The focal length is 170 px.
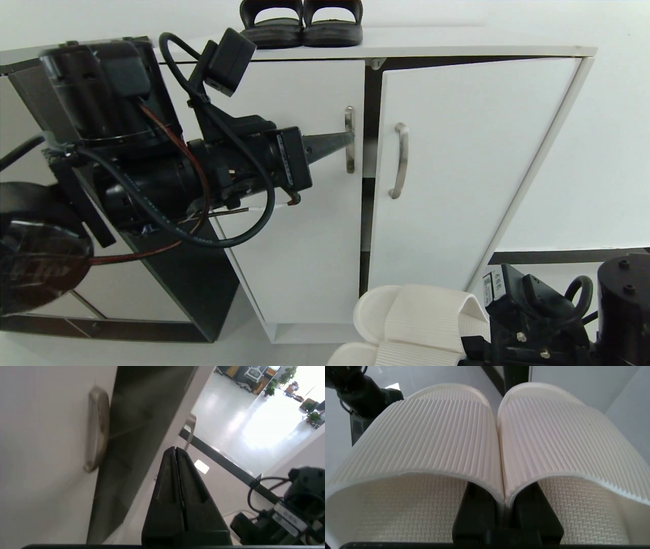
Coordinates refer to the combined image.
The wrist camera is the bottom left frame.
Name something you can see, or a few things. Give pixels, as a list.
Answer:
- handle (98, 426)

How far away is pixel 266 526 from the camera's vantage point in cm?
28.4

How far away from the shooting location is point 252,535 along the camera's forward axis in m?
0.29

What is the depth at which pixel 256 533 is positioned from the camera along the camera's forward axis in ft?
0.94
